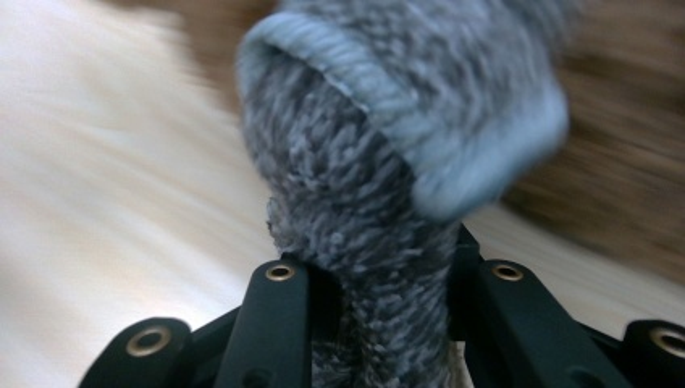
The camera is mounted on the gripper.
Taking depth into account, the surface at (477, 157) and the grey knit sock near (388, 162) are 1.6 cm apart.
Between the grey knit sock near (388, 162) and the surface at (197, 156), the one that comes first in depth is the grey knit sock near (388, 162).
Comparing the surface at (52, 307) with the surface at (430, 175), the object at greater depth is the surface at (52, 307).
